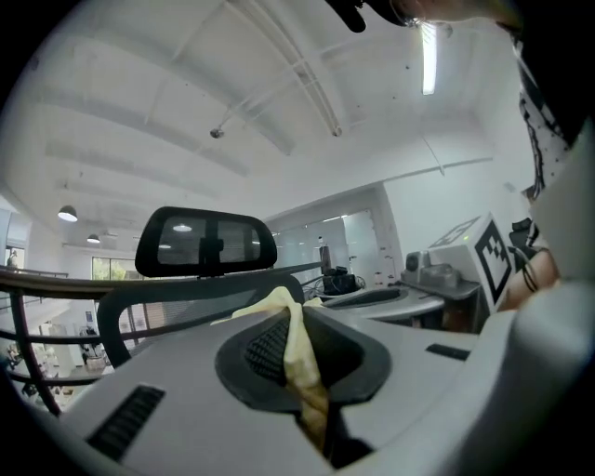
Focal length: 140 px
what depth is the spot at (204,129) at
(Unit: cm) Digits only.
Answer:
213
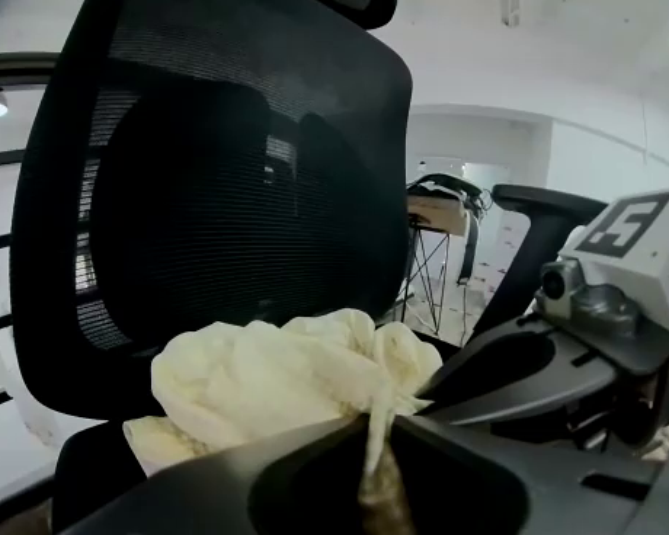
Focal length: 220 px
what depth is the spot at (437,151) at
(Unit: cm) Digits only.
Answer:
376
